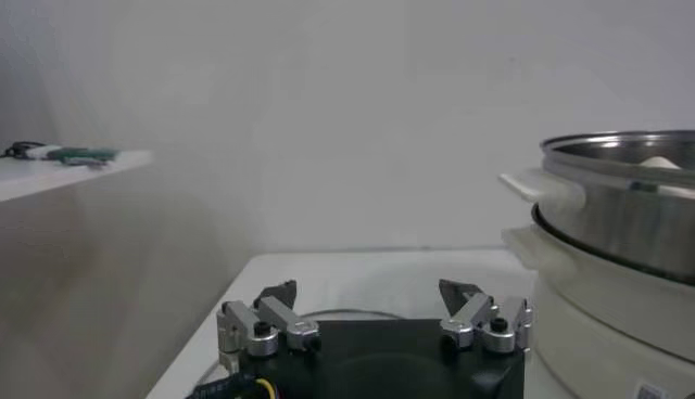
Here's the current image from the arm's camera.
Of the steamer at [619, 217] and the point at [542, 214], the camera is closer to the steamer at [619, 217].
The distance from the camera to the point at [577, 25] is 21.6 inches.
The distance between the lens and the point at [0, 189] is 12.8 inches.
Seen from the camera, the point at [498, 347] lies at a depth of 6.2 inches.
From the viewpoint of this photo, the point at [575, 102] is 22.8 inches away.
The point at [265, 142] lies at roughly 25.1 inches from the camera.
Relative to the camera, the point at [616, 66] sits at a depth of 22.1 inches.
